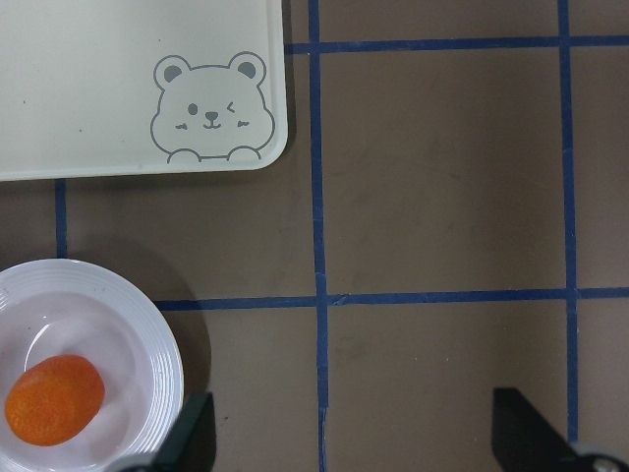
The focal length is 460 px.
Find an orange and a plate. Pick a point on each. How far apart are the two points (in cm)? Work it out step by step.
Orange: pixel (54, 398), depth ≈ 37.0 cm
Plate: pixel (162, 344), depth ≈ 40.9 cm
Gap in the image plane ≈ 8.3 cm
Depth gap = 40.9 − 37.0 = 3.9 cm
Distance = √(gap in the image plane² + depth gap²) = √(8.3² + 3.9²) = 9.2 cm
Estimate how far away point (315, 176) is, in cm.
43.4
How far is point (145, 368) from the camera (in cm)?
42.0
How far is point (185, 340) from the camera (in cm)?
43.9
